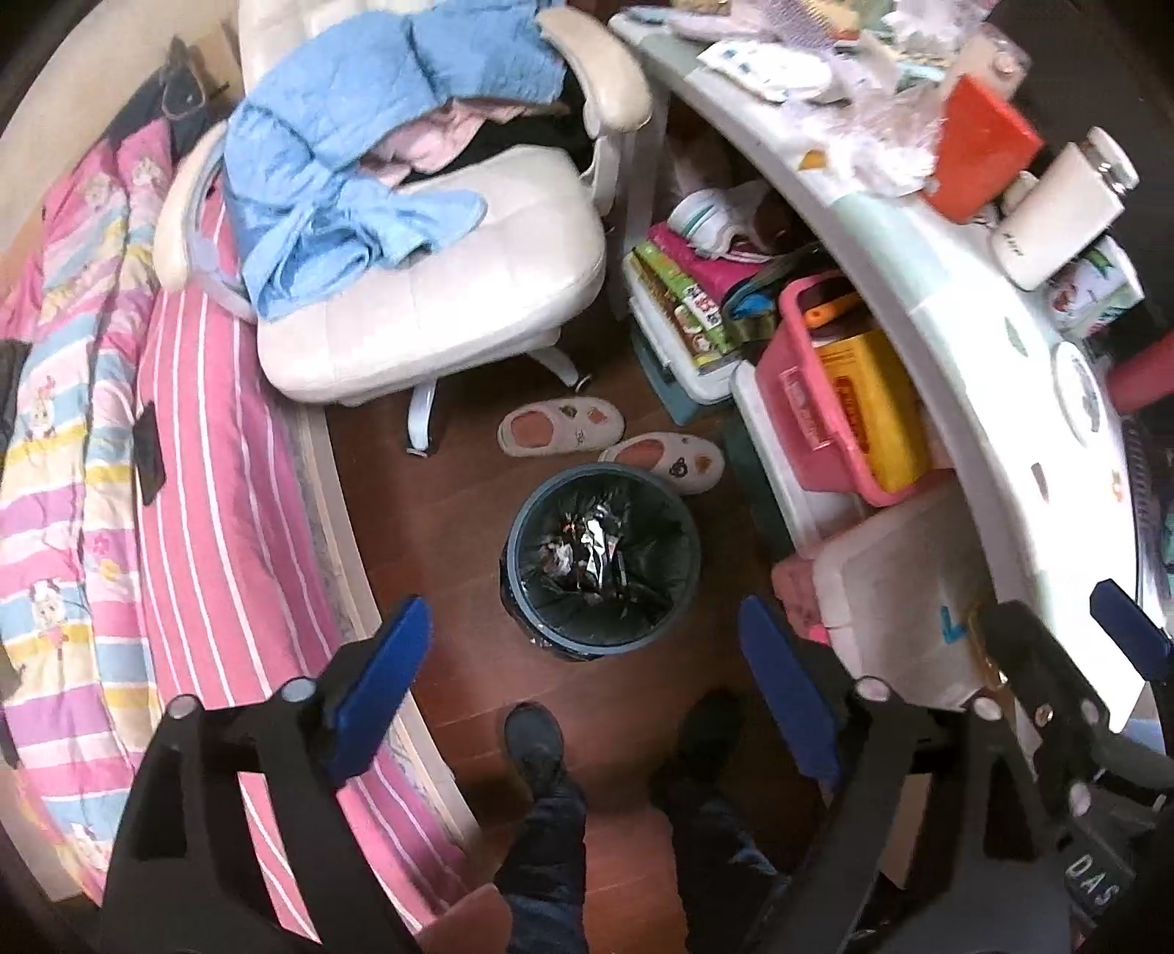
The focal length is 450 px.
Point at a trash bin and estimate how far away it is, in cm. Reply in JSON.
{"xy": [601, 561], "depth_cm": 77.9}
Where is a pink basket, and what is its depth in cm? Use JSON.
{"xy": [808, 419], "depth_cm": 45.8}
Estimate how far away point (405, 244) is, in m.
0.48
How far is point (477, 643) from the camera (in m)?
0.87
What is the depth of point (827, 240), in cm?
29.7
